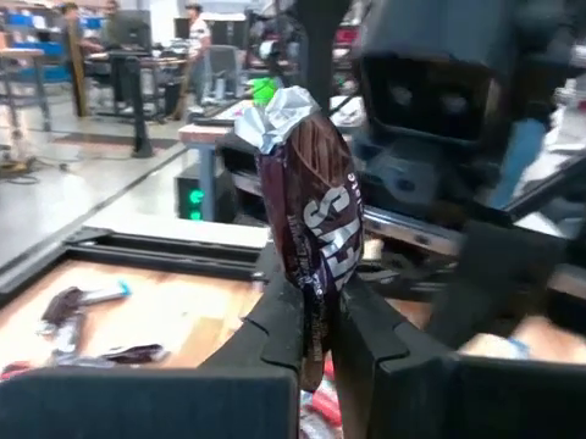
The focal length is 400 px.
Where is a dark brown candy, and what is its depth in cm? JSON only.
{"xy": [310, 188], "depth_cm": 8.6}
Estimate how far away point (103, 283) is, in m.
0.565
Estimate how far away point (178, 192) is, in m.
2.177
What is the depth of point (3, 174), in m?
3.681
